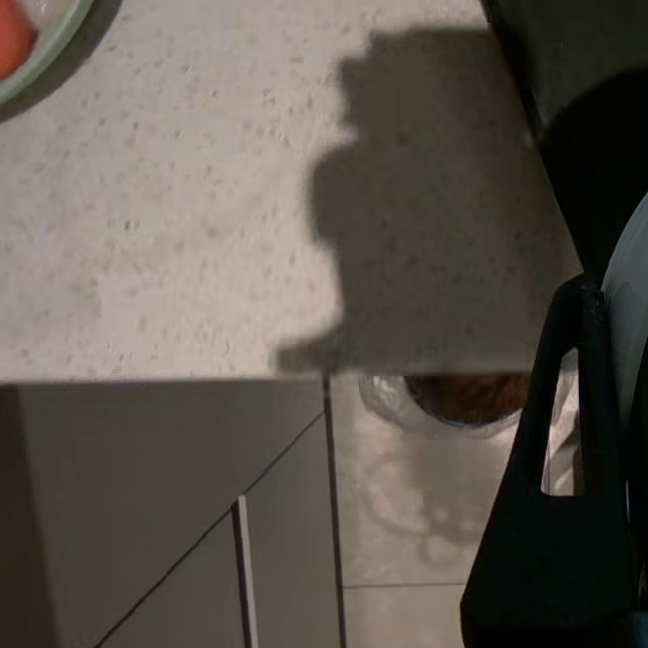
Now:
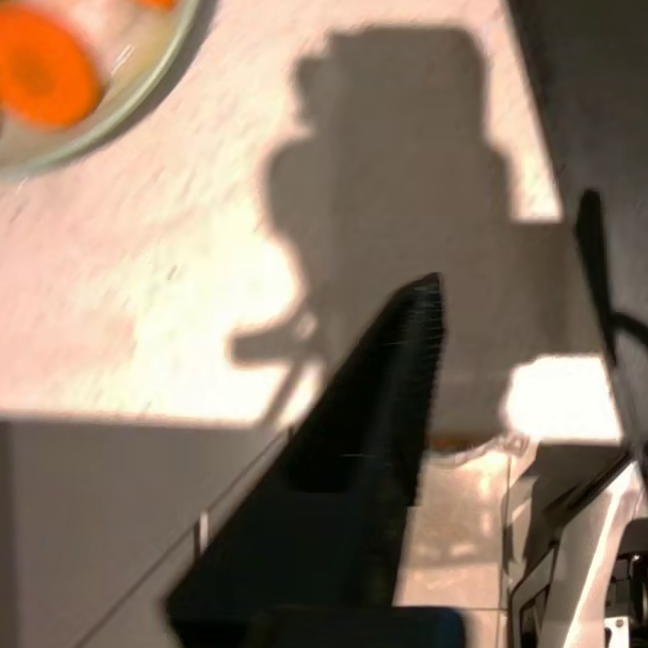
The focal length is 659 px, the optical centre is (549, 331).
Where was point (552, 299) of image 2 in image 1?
[524, 225]
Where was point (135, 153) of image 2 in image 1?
[79, 105]
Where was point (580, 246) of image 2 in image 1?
[548, 164]
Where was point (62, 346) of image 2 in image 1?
[27, 311]
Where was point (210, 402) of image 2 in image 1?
[179, 359]
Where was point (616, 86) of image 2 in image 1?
out of view
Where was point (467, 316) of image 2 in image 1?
[436, 250]
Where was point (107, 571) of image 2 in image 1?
[136, 557]
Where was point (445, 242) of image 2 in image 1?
[406, 172]
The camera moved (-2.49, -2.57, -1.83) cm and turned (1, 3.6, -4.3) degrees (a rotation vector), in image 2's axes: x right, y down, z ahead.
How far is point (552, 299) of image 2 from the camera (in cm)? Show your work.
In image 1: (524, 225)
Lens distortion: small
Corrected for the turn = (524, 225) rotated by (-1, -3.6, 4.3) degrees = (490, 233)
Shift in y = 233 - 299 = -66 px
Pixels from centre = 233 - 331 = -98 px
Depth = (focal length * move down - pixels from centre * move ahead) / shift = (659 * (-2.57) - (-98) * (-1.83)) / (-66) = (-1693.63 - 179.34) / (-66) = -1872.97 / (-66) = 28.4 cm
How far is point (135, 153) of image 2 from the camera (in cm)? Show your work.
In image 1: (79, 105)
Lens distortion: small
Corrected for the turn = (79, 105) rotated by (-1, -3.6, 4.3) degrees = (36, 70)
Shift in x = 36 - 135 = -99 px
Pixels from centre = 36 - 549 = -513 px
Depth = (focal length * move right - pixels from centre * move ahead) / shift = (659 * (-2.49) - (-513) * (-1.83)) / (-99) = (-1640.91 - 938.79) / (-99) = -2579.7 / (-99) = 26.1 cm
